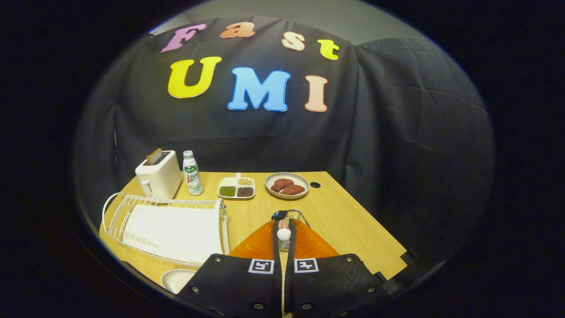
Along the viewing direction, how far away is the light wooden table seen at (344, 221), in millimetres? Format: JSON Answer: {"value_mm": 433}
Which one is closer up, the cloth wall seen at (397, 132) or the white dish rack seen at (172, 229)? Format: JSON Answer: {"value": "white dish rack"}
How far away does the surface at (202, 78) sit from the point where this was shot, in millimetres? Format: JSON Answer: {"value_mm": 564}
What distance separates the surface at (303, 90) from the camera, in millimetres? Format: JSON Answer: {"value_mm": 811}
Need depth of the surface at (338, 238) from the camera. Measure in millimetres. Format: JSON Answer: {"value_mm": 357}
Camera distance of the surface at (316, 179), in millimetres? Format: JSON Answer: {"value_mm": 733}
